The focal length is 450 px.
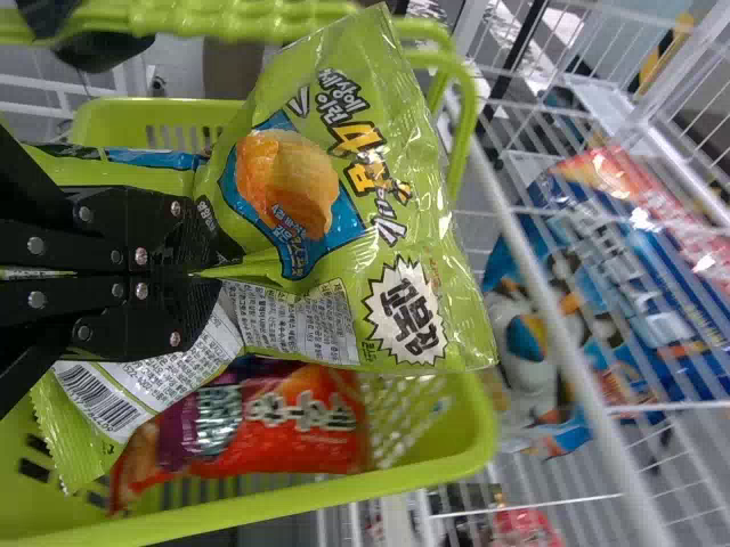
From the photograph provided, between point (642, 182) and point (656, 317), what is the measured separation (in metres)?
0.154

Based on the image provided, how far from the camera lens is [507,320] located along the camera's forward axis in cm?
50.1

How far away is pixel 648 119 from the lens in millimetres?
508

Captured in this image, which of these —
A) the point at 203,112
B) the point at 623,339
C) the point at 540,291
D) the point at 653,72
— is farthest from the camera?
the point at 653,72

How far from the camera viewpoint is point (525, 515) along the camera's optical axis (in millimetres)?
522

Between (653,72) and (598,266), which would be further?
(653,72)

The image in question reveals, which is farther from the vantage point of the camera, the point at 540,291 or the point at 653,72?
the point at 653,72

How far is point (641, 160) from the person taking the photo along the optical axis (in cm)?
49.1

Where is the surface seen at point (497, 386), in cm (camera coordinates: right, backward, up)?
(14.3, -50.3, -13.0)

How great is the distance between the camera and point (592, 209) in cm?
44.9

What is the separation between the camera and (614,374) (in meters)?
0.401

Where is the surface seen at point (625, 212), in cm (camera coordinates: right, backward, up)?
(25.0, -43.7, 5.7)

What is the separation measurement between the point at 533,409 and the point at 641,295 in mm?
155

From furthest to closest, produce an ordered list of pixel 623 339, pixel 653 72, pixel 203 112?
pixel 653 72 > pixel 203 112 > pixel 623 339

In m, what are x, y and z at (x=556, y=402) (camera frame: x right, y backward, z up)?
(0.184, -0.443, -0.131)

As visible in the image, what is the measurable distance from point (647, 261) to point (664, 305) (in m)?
0.043

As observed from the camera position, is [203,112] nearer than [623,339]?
No

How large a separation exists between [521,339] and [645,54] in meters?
1.995

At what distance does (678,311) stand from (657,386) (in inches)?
2.66

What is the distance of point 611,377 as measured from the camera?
40.2 centimetres

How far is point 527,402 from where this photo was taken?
0.466 m

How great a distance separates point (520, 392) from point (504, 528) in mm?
178

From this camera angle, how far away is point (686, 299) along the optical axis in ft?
1.276
